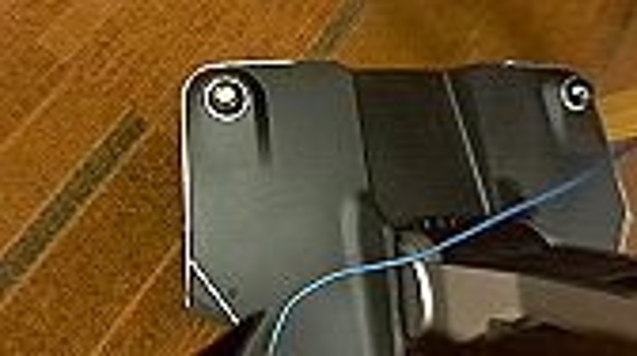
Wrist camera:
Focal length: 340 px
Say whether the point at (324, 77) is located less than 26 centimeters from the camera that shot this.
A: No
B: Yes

A

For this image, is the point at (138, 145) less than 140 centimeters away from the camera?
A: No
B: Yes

B

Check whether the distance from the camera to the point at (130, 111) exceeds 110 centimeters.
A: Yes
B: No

B

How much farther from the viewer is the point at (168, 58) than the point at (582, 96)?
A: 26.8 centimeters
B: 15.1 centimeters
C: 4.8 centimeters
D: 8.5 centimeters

B

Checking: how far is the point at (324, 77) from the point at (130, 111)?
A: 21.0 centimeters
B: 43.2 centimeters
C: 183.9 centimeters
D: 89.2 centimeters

B

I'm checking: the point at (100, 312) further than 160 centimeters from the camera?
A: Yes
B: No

B

